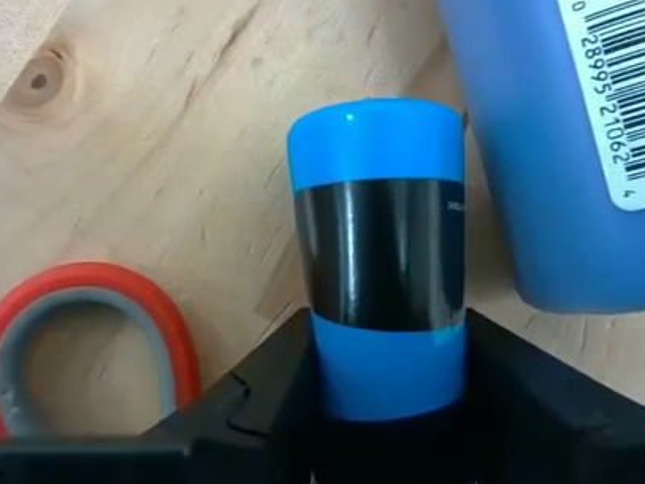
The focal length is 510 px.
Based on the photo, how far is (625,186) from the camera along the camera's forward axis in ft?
0.251

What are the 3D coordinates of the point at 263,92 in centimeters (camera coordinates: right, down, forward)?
(-1.2, -3.2, 10.9)

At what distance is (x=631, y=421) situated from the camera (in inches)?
2.36

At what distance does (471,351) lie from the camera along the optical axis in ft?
0.286

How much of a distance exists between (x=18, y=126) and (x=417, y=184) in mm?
78

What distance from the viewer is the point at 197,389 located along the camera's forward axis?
0.102 meters

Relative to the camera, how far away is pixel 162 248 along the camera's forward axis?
104 mm

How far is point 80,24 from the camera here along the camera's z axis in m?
0.103

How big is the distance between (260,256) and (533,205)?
0.054 m

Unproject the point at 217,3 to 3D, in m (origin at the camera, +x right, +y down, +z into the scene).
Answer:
(-0.022, -0.050, 0.108)

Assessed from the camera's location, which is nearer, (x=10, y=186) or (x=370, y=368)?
(x=370, y=368)

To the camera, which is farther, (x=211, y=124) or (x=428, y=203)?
(x=211, y=124)

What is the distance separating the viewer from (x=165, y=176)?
0.344ft

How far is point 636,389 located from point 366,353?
0.086 meters

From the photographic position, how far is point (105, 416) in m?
0.099

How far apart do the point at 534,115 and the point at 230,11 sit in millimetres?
66

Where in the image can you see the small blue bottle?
(382, 249)
